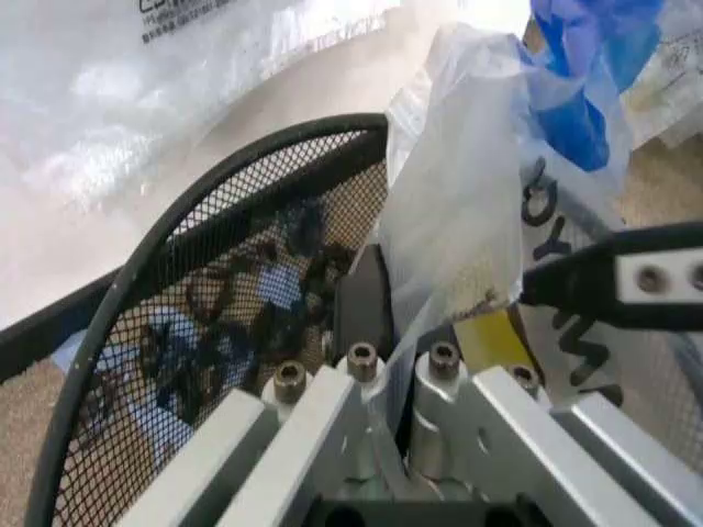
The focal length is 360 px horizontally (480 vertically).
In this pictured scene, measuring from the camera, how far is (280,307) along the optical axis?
1.440 feet

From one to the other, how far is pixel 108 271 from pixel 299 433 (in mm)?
423

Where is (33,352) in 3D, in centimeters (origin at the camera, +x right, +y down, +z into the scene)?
(-35.0, 7.3, 39.2)

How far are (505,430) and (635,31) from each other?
152 millimetres

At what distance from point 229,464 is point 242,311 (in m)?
0.388

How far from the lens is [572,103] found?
115 millimetres

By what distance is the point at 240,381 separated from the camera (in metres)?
0.396

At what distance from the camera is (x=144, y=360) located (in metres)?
0.400

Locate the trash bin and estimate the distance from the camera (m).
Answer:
[165,276], 0.438 m

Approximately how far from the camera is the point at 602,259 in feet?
0.342

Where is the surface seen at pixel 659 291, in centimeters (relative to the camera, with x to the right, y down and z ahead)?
(8.2, 0.5, 9.4)

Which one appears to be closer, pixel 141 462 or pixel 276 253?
pixel 141 462

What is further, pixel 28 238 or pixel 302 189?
pixel 302 189

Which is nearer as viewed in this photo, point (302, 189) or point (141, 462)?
point (141, 462)

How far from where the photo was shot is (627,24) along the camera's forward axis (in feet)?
0.476

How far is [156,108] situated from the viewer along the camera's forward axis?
0.809 feet

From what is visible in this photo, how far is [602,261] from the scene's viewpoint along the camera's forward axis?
0.104 meters
